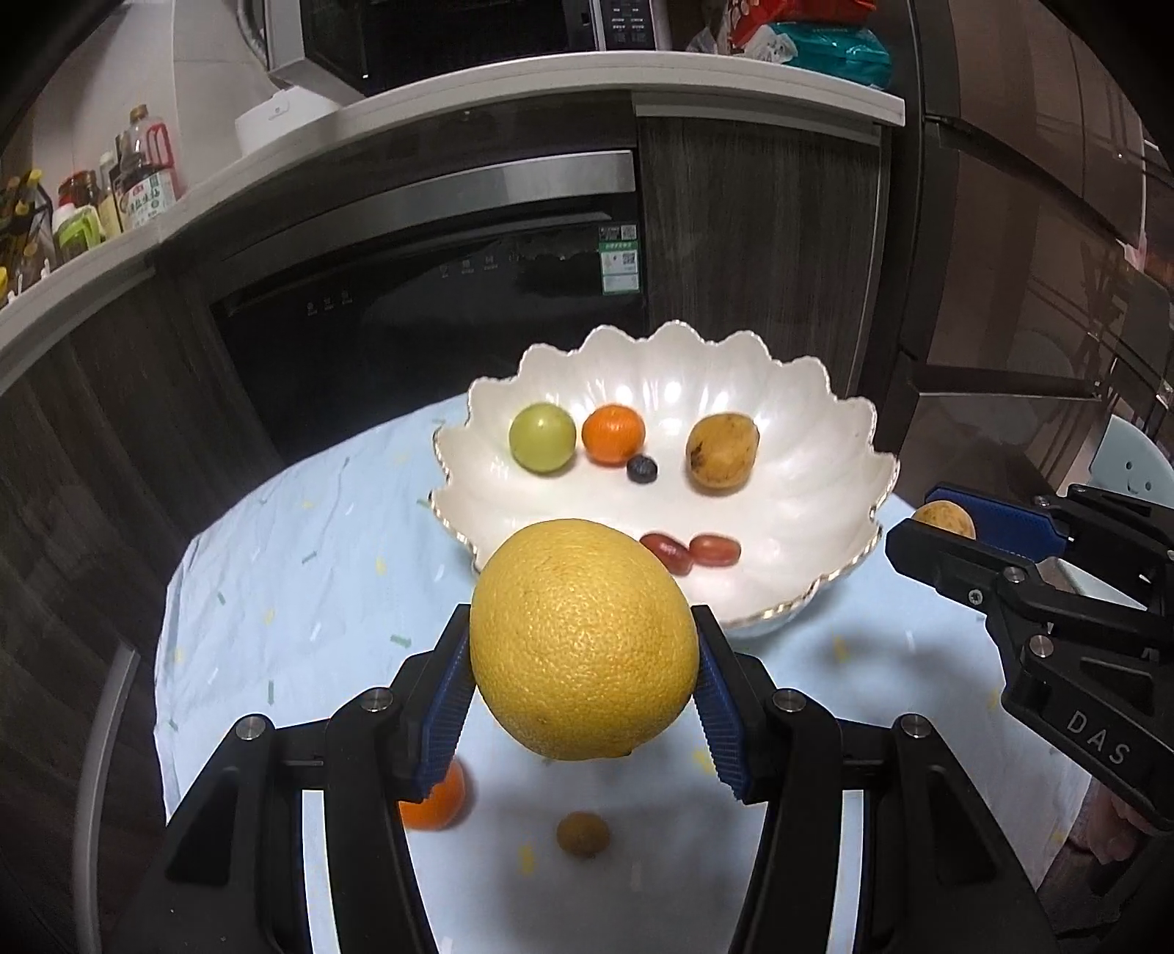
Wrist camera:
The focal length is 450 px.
- What's the grasp width for the orange at [613, 432]? I need it in inches. Number only.
= 1.8
- Depth reading at the orange at [613, 432]? I need it in inches. Number only.
= 12.3
- Any idea how wide the big yellow fruit at [580, 627] is? I need it in inches. Number only.
= 1.9
